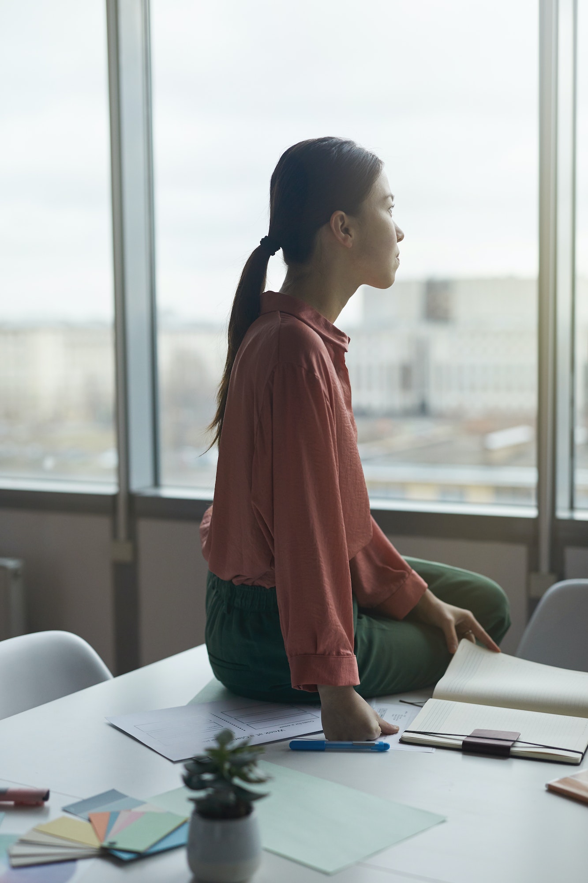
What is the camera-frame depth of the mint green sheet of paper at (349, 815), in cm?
87.7
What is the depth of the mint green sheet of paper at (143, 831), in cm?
84.5
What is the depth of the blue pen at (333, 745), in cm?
109.7
